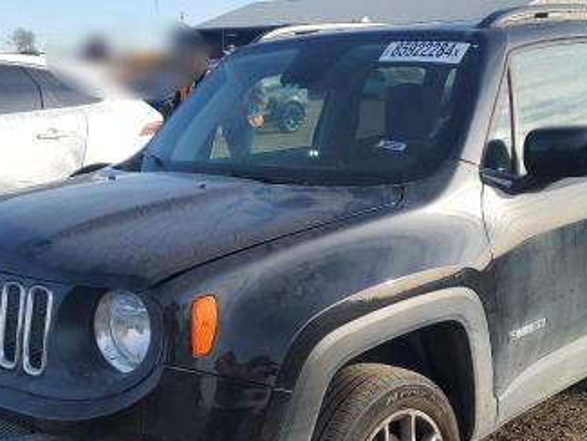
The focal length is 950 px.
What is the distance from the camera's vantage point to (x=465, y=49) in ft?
12.4

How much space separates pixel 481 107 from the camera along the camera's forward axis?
3.60 meters

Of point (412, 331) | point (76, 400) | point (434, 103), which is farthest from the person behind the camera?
point (434, 103)

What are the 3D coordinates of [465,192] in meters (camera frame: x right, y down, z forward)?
(0.61, -0.10, 3.39)

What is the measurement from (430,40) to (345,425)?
1781 mm

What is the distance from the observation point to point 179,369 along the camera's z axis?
8.48 ft

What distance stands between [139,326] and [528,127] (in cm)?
186

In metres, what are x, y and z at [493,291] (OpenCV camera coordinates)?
(0.72, 0.25, 3.37)

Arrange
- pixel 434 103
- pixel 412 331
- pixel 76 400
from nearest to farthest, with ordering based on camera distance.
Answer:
1. pixel 76 400
2. pixel 412 331
3. pixel 434 103

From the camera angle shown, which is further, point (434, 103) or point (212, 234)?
point (434, 103)

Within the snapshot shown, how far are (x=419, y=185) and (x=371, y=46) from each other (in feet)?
3.20

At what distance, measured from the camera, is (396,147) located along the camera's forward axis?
11.9 feet

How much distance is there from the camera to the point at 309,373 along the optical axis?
2.74 meters

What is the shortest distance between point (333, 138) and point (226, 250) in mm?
1198

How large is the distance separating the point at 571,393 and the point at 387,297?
2549 millimetres

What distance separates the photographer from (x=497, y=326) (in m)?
3.39

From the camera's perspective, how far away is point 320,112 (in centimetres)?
403

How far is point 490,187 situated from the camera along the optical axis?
3487 millimetres

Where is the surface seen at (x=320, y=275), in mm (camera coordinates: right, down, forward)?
(81, 164, 2831)

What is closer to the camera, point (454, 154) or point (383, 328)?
point (383, 328)

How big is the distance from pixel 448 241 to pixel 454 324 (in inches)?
11.3

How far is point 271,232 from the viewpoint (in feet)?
9.60

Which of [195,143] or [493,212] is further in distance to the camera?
[195,143]
